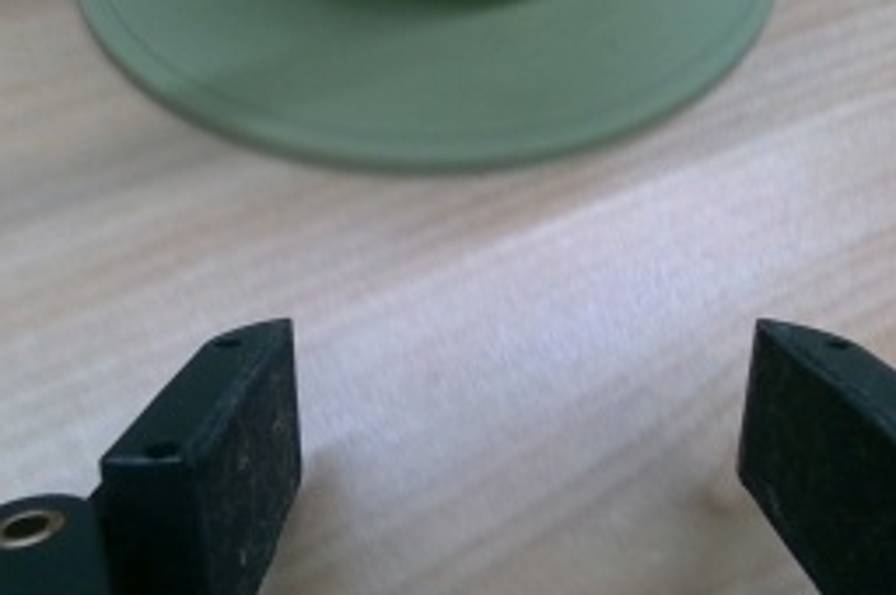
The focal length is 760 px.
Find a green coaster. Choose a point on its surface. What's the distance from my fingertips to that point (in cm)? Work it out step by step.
Where the fingertips would meet: pixel (513, 383), depth ≈ 11.4 cm
Green coaster: pixel (341, 61), depth ≈ 14.6 cm
Ahead = object depth - fingertip depth = 14.6 - 11.4 = 3.2 cm
Right of the fingertips ≈ -3.0 cm
Down from the fingertips ≈ -6.0 cm
Straight-line distance = √(ahead² + right² + down²) = √(3.2² + (-3.0)² + (-6.0)²) = 7.4 cm
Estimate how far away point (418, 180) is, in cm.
13.8
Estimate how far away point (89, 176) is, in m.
0.14
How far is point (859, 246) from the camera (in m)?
0.13
